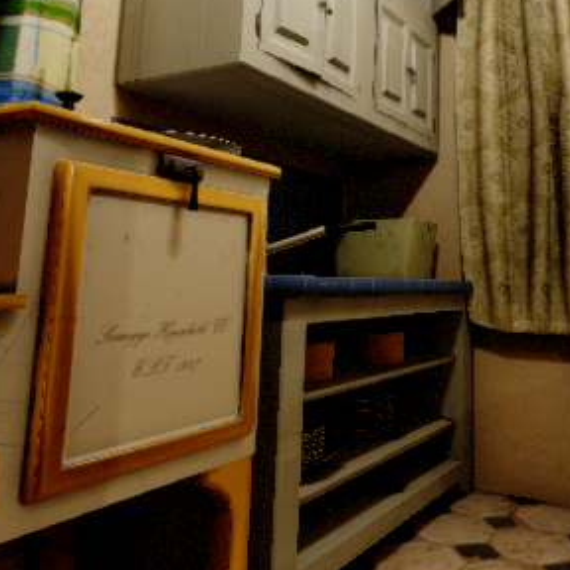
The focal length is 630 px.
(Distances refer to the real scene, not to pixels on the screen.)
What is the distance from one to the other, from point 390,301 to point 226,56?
0.88 metres

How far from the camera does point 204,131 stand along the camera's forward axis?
2.19 metres

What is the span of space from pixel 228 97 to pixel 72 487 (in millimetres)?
1220

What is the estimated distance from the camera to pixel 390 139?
2375mm

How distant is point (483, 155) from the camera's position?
243cm

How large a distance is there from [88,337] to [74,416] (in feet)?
0.39

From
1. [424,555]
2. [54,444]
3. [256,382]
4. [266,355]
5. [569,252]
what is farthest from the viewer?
[569,252]

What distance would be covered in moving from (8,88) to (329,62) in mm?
894

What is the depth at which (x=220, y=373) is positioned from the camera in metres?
1.35

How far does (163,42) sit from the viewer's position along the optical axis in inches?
69.7

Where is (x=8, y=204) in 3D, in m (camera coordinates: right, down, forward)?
(-0.41, -0.13, 1.03)

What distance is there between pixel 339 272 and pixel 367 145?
524mm

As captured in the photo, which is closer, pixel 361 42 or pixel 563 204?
pixel 361 42

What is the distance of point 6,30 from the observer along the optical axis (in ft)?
5.00

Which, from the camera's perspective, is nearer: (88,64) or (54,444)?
(54,444)

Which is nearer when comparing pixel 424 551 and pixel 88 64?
pixel 88 64

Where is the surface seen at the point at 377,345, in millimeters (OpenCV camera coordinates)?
(334, 194, 2250)

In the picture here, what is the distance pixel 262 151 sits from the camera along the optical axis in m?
2.44

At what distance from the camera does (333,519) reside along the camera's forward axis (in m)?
1.94

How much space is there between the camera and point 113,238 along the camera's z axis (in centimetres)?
112

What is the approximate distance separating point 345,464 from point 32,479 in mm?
1090

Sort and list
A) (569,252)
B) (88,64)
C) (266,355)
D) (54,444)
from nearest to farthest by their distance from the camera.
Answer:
(54,444)
(266,355)
(88,64)
(569,252)

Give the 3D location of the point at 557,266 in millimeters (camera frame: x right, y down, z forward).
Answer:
(1029, -74, 2277)
